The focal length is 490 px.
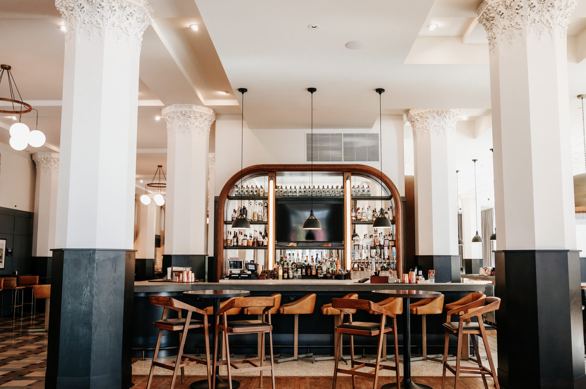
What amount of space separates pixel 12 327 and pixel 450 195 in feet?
29.2

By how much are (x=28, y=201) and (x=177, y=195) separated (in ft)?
21.7

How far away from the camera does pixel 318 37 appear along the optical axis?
5676 mm

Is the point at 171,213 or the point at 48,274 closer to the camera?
the point at 171,213

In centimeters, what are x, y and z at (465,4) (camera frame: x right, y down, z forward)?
(187, -207, 538)

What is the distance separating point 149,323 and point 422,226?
16.9 feet

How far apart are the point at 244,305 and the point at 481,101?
18.1 feet

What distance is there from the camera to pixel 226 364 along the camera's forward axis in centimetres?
480

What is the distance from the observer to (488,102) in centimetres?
806

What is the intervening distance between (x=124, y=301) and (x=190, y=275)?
2.41 meters

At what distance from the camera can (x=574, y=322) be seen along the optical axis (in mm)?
4585

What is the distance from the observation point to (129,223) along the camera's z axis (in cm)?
511

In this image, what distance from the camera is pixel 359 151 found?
32.2ft

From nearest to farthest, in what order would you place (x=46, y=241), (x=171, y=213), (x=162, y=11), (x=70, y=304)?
(x=70, y=304)
(x=162, y=11)
(x=171, y=213)
(x=46, y=241)

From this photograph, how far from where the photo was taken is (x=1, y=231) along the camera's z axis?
12.1 meters

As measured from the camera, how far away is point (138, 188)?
20021 millimetres

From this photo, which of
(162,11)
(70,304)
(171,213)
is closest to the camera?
(70,304)

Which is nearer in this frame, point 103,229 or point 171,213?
point 103,229

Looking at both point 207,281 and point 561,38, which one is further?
point 207,281

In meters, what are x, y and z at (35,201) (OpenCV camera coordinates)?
(-6.97, 0.20, 13.56)

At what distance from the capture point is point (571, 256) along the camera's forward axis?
4634 mm

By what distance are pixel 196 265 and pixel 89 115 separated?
15.2 feet

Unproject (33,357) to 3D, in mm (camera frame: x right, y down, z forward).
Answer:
(-3450, 2179, 6616)
